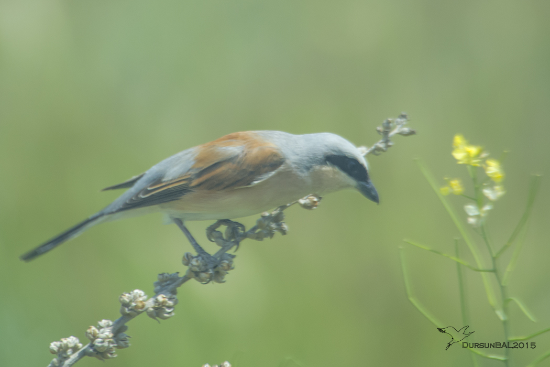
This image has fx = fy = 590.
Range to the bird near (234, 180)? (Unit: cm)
~30 centimeters

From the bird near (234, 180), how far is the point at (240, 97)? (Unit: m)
~0.14 meters

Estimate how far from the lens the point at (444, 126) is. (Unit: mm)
~416 millimeters

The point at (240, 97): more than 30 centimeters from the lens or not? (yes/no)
Yes

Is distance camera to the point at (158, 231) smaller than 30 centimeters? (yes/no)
No

